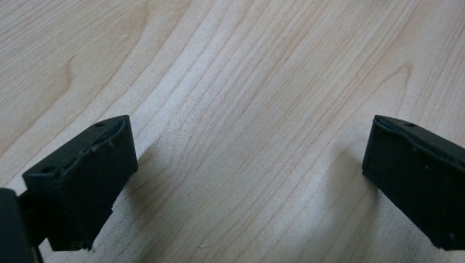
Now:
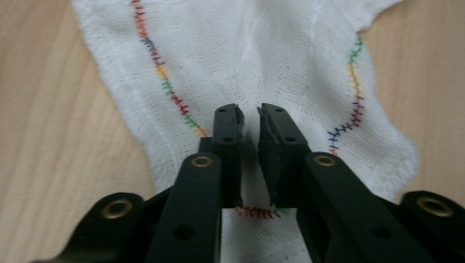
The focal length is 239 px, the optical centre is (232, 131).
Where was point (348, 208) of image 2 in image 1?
on the gripper
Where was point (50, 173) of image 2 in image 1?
[229, 34]
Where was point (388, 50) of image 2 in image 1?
out of view
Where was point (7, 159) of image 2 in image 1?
[196, 14]
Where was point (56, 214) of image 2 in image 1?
[228, 63]
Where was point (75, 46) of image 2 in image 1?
out of view
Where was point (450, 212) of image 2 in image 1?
on the gripper
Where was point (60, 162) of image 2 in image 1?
[238, 29]
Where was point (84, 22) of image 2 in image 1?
out of view
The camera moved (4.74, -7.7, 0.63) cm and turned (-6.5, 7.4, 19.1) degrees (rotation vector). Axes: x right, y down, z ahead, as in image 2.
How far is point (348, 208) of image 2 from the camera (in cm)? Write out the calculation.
In image 1: it moves with the camera, so can't triangulate
Depth by eye ≈ 5.6 cm
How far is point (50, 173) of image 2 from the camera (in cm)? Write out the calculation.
In image 1: (229, 34)
Lens distortion: small
With the camera's turn undone = (229, 34) rotated by (6.5, -7.4, -19.1) degrees = (159, 11)
Shift in y = 11 − 173 = -162 px
Pixels from centre = 11 − 131 = -120 px
Depth = (focal length × move down − pixels from centre × move ahead) / shift = (239 × (-7.7) − (-120) × 0.63) / (-162) = (-1840.3 − (-75.6)) / (-162) = -1764.7 / (-162) = 10.9 cm
